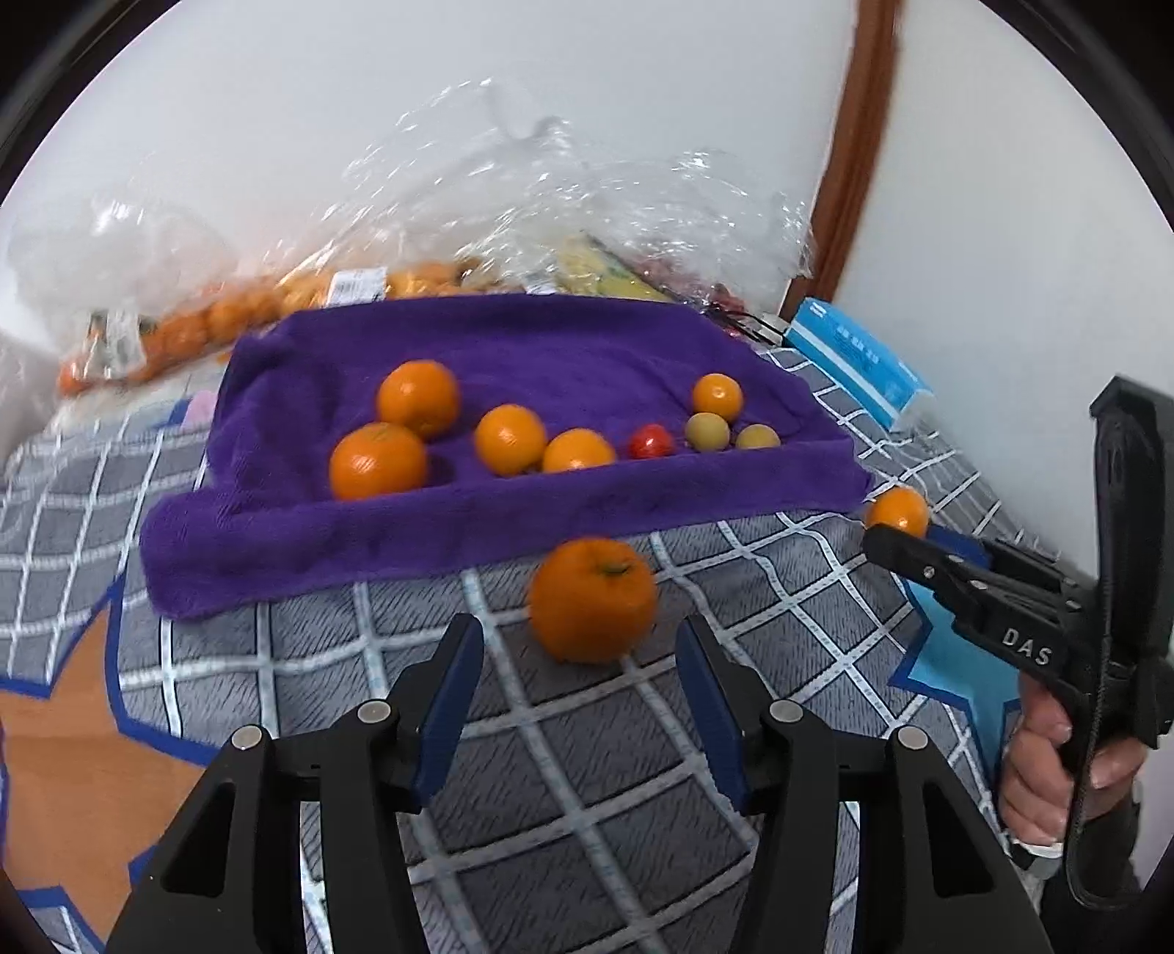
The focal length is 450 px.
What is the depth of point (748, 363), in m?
0.311
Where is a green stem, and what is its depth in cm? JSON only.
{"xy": [615, 569], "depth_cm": 14.1}
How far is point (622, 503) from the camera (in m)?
0.180
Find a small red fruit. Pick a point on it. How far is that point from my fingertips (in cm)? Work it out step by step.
Where the fingertips would meet: pixel (578, 628), depth ≈ 13.1 cm
Small red fruit: pixel (651, 441), depth ≈ 22.0 cm
Forward = object depth - fingertip depth = 22.0 - 13.1 = 8.9 cm
Right of the fingertips ≈ 3.6 cm
Down from the fingertips ≈ -6.9 cm
Straight-line distance = √(forward² + right² + down²) = √(8.9² + 3.6² + (-6.9)²) = 11.8 cm
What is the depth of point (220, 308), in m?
0.262
